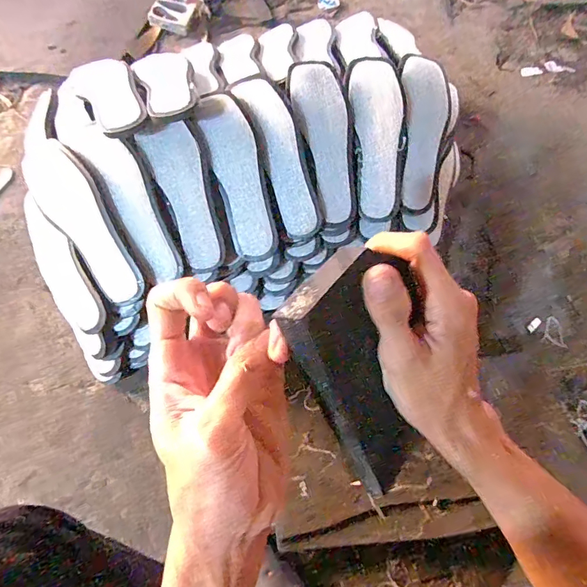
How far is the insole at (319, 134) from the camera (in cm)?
58.6
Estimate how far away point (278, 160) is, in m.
0.559
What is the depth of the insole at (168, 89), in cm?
59.4
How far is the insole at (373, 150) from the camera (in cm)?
59.9
